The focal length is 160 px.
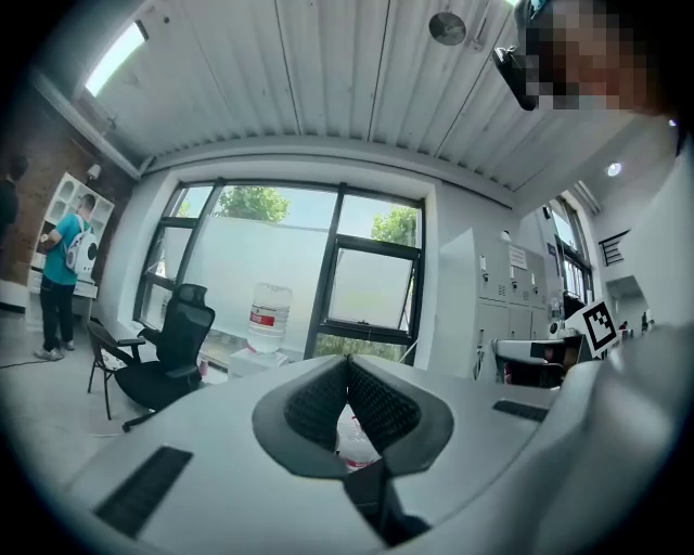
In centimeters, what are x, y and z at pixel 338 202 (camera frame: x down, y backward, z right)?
(-81.8, -174.3, -9.8)

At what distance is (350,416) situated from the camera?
1.026m

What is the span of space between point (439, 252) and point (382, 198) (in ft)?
3.216

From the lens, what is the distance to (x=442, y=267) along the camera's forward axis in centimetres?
129.9

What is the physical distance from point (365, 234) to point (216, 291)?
184.7 centimetres

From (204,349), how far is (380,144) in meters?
3.119

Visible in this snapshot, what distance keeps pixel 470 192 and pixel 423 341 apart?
72.40 inches

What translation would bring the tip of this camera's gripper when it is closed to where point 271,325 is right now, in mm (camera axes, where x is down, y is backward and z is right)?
(257, -822, -473)

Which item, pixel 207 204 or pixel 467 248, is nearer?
pixel 467 248

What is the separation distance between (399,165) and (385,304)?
1.539 meters

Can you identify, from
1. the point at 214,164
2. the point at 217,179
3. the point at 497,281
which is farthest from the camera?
the point at 217,179

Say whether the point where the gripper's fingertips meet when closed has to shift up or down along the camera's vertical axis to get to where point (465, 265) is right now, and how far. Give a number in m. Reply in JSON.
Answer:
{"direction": "up", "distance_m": 0.125}

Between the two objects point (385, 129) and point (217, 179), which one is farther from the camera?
point (217, 179)

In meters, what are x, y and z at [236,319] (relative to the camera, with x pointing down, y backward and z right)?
(0.480, -1.562, -1.204)

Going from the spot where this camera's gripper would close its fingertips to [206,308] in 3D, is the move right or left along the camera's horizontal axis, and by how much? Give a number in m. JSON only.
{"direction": "left", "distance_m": 1.137}

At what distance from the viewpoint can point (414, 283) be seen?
162.8 centimetres

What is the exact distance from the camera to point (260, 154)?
1.559 meters

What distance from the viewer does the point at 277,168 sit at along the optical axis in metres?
1.665

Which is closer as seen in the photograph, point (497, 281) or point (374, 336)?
point (497, 281)

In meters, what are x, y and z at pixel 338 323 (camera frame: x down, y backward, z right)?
(0.475, -1.573, -0.086)

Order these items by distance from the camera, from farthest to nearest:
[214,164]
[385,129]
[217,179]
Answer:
[217,179], [214,164], [385,129]

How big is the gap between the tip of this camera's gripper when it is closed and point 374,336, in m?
1.499

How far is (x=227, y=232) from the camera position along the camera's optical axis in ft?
5.695

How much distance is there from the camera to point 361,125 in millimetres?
1347

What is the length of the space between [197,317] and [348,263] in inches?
58.64

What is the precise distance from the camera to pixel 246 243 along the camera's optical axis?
5.642 feet

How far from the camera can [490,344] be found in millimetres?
185
